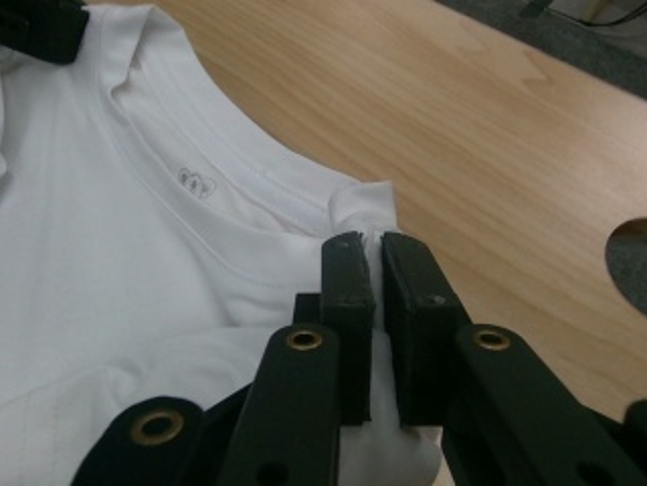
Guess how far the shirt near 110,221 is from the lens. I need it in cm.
17.9 cm

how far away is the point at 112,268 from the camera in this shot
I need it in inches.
6.8 in

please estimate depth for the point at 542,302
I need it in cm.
16.4 cm

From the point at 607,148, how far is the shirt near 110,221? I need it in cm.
22.2 cm

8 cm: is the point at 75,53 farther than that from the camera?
yes

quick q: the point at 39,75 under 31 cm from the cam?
yes

